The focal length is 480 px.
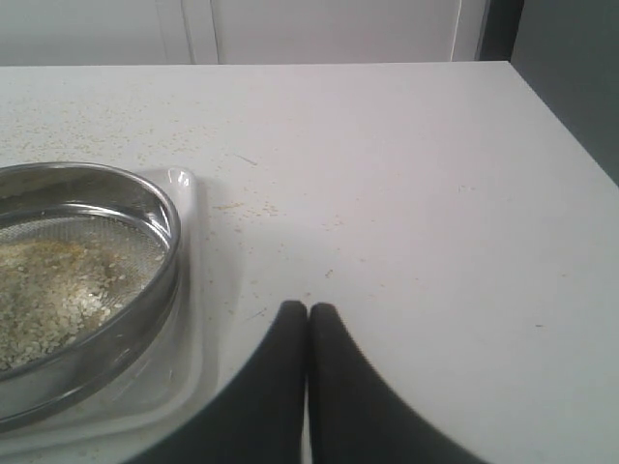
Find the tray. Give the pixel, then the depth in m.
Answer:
(189, 349), 0.309 m

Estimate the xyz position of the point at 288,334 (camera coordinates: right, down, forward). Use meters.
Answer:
(-0.004, 0.025, 0.097)

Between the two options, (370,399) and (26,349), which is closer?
(370,399)

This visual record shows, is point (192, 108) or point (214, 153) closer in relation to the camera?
point (214, 153)

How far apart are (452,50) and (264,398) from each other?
96.3cm

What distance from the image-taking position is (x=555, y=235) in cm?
39.1

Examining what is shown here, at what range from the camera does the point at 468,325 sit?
0.320 m

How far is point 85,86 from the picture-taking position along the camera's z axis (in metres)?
0.662

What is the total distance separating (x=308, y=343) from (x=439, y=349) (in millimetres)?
234

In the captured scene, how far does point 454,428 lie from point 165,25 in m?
0.892

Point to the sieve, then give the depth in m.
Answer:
(146, 320), 0.292 m

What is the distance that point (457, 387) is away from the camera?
0.931ft

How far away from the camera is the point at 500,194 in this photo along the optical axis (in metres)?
0.436

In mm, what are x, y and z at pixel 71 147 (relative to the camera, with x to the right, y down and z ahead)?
(-259, -70, 526)

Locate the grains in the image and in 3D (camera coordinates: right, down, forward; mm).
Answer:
[58,280], at (-174, 49, 336)

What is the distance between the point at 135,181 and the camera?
0.368m

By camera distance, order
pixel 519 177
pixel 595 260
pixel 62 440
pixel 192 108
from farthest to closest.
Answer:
pixel 192 108 > pixel 519 177 > pixel 595 260 > pixel 62 440

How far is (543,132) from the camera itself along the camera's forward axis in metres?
0.526

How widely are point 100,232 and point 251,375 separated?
350mm

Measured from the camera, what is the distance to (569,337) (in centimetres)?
31.0
